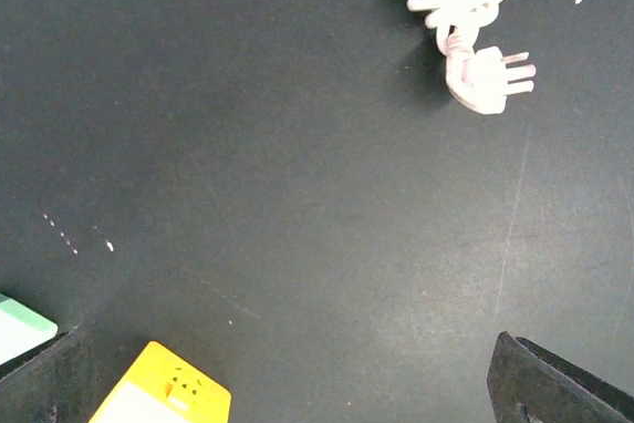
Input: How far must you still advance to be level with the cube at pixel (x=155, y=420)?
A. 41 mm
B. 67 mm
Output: B. 67 mm
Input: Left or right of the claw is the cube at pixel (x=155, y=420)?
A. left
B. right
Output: A. left
